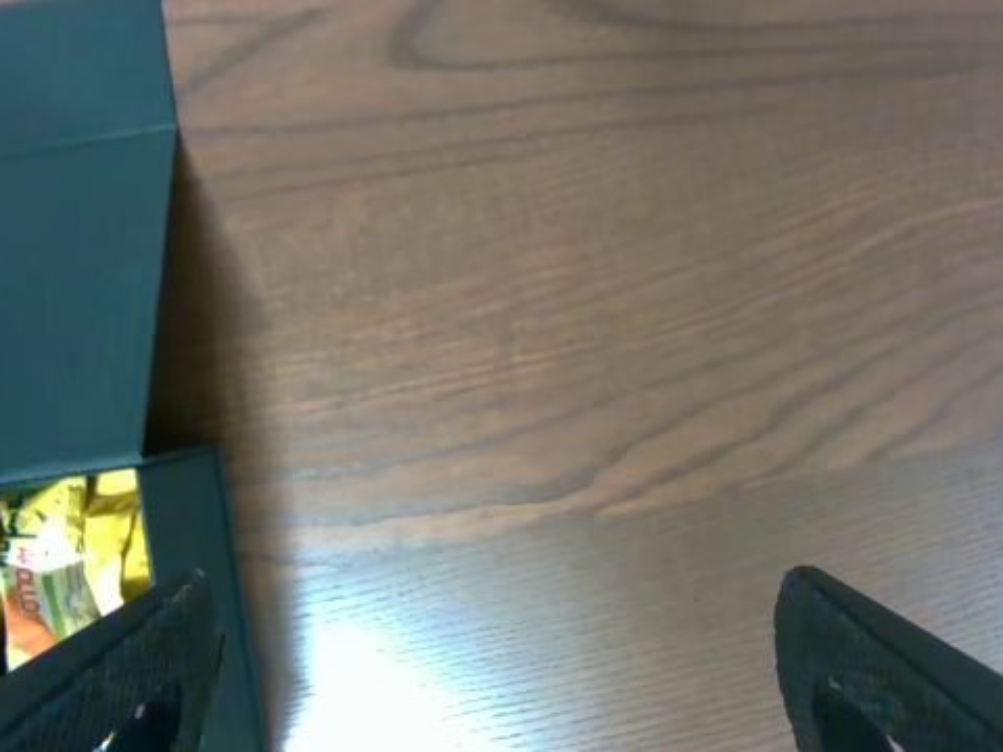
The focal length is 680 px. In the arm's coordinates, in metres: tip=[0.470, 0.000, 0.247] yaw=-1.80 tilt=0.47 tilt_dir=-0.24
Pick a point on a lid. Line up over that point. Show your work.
Lid: at (3, 124)
Where the gripper would land: (486, 459)
Gap right in the image: about -0.252 m
Gap up in the image: about 0.171 m
Image right, in the arm's axes = (cos(yaw), sin(yaw)) = (cos(-1.80), sin(-1.80)) = (-0.227, -0.974)
Image up, in the arm's axes = (-sin(yaw), cos(yaw)) = (0.974, -0.227)
Move = gap right * image right + gap up * image up = -0.252 * (-0.227, -0.974) + 0.171 * (0.974, -0.227) = (0.224, 0.207) m
Target = tip + move = (0.470, 0.000) + (0.224, 0.207) = (0.694, 0.207) m
Length of the move = sqrt(0.224^2 + 0.207^2) = 0.305 m
Already lined up (within 0.02 m)? 0.305 >= 0.02, so no
